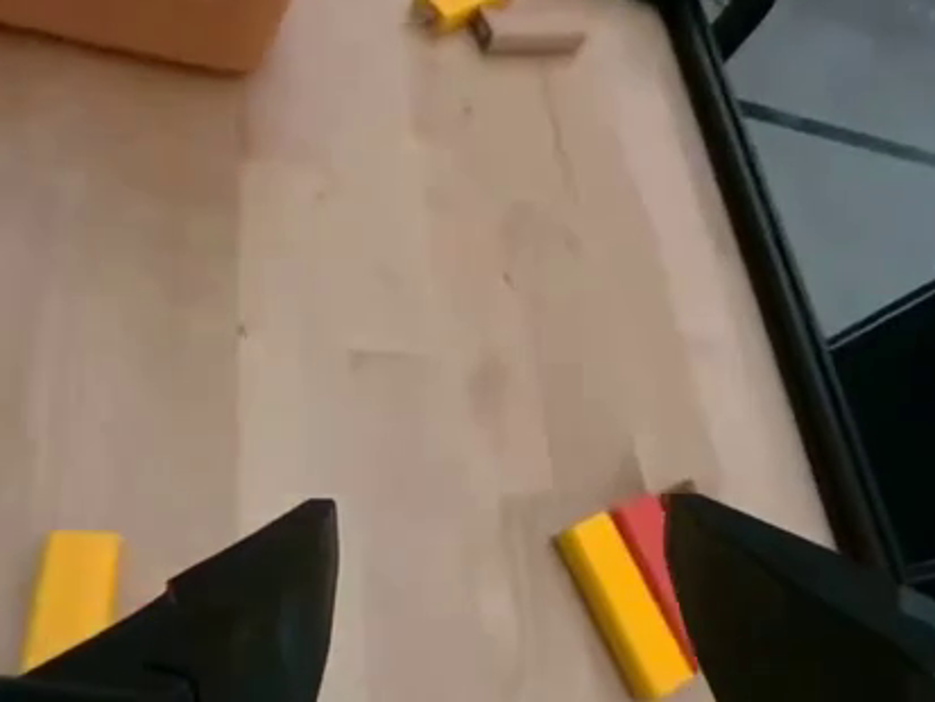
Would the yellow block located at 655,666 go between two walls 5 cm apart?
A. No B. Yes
B
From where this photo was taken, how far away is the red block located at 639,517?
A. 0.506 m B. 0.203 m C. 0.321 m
C
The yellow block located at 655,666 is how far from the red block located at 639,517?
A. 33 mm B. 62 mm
B
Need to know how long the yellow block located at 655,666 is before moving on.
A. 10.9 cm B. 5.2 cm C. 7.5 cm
C
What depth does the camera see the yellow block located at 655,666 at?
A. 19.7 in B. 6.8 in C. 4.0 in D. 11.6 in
D
